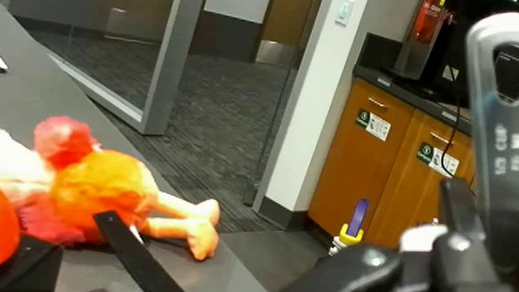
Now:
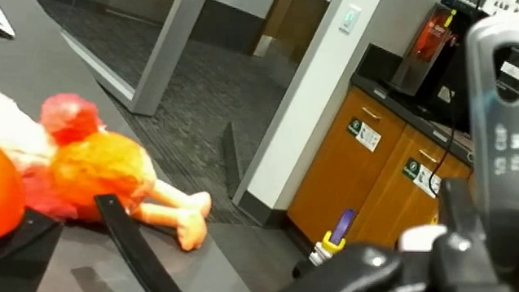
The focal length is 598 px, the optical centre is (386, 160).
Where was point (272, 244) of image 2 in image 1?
[297, 246]
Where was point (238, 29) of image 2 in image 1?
[237, 38]
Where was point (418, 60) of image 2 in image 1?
[418, 43]
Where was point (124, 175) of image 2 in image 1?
[125, 191]
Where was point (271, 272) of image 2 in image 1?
[297, 275]
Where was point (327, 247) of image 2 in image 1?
[345, 239]
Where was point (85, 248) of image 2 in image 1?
[95, 270]
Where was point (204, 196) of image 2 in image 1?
[212, 203]
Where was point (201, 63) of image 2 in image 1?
[205, 76]
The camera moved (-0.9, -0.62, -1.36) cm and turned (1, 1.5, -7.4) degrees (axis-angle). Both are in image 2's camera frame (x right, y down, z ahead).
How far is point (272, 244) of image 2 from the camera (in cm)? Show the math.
Match in image 1: (297, 246)
Lens distortion: small
With the camera's turn undone = (297, 246) rotated by (-1, -1.5, 7.4) degrees = (270, 244)
Shift in x = 270 - 272 = -2 px, too small to triangulate
Depth ≈ 349.8 cm
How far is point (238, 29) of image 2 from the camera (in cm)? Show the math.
Match in image 1: (237, 38)
Lens distortion: small
With the camera's turn undone = (237, 38) rotated by (-1, -1.5, 7.4) degrees = (237, 29)
Shift in x = 237 - 238 = -1 px, too small to triangulate
Depth ≈ 521.8 cm
